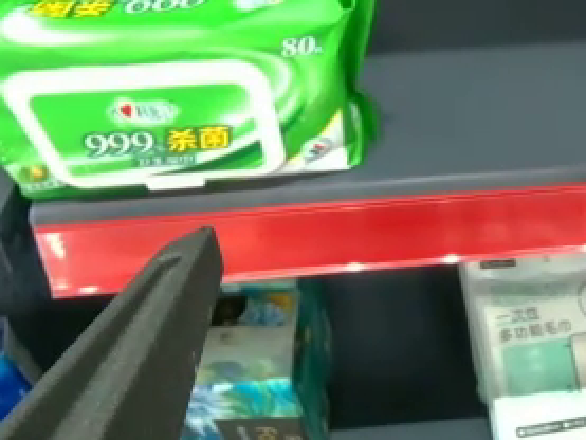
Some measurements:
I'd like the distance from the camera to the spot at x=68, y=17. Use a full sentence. The spot at x=68, y=17 lies at roughly 13.3 in from the camera.
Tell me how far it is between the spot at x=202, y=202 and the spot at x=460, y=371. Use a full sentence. Taking depth into account, the spot at x=202, y=202 and the spot at x=460, y=371 are 18.5 in apart.
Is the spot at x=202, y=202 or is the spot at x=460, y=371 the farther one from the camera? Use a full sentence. Of the two, the spot at x=202, y=202 and the spot at x=460, y=371, the farther is the spot at x=460, y=371.
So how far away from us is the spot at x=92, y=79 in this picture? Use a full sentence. The spot at x=92, y=79 appears at a camera distance of 13.2 in.
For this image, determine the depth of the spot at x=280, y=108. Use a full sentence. The distance between the lens and the spot at x=280, y=108 is 13.6 in.
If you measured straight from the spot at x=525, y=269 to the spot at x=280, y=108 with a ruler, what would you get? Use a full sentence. The vector from the spot at x=525, y=269 to the spot at x=280, y=108 has a length of 16.9 in.
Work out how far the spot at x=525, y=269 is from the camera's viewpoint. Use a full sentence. The z-distance from the camera to the spot at x=525, y=269 is 26.9 in.
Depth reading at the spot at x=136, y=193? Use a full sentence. Along the camera's viewing axis, the spot at x=136, y=193 is 15.6 in out.
